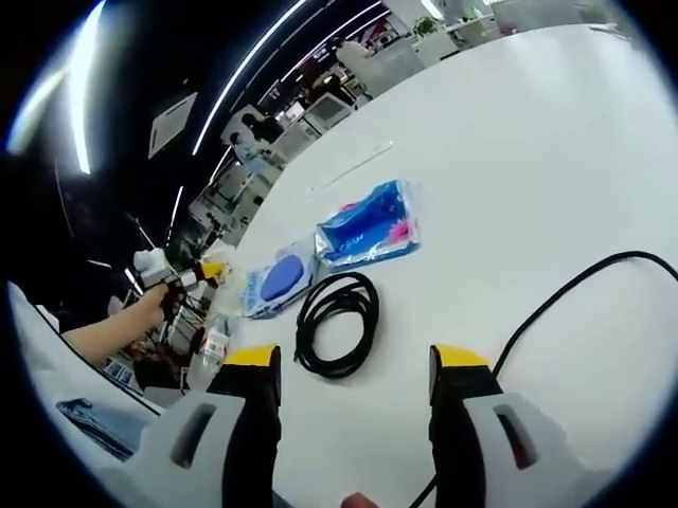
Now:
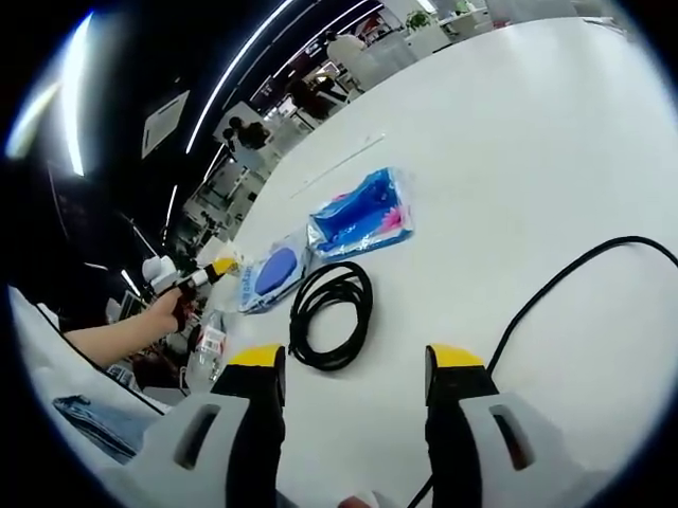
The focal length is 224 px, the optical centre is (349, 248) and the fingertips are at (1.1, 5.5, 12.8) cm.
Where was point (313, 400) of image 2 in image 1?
[316, 407]
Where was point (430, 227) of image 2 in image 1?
[436, 239]
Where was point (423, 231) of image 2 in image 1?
[429, 243]
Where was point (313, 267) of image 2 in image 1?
[320, 276]
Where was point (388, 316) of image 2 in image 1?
[393, 327]
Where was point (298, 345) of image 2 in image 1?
[303, 352]
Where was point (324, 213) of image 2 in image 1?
[332, 222]
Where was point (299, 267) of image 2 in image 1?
[306, 275]
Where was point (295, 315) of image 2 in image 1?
[301, 323]
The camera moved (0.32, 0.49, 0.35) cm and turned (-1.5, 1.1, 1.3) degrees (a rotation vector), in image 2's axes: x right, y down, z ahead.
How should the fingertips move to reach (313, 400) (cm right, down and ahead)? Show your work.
In image 1: (316, 407)
Lens distortion: too large to triangulate
Estimated depth ≈ 17.5 cm
Right of the camera ≈ -3.5 cm
Down from the camera ≈ 14.6 cm
Offset = (right, down, depth) − fingertips = (-3.5, 14.6, 17.5) − (1.1, 5.5, 12.8) = (-4.6, 9.1, 4.7) cm
Between the fingers? no
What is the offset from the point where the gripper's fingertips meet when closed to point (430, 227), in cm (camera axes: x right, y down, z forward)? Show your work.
In image 1: (436, 239)
Lens distortion: small
Without the rotation = (436, 239) rotated by (1.5, -1.1, -1.3) degrees = (431, 231)
Shift in y = 231 − 227 = 4 px, too small to triangulate
Estimated depth ≈ 19.9 cm
Right of the camera ≈ 7.6 cm
Down from the camera ≈ -2.0 cm
Offset = (right, down, depth) − fingertips = (7.6, -2.0, 19.9) − (1.1, 5.5, 12.8) = (6.5, -7.5, 7.1) cm
Between the fingers? no
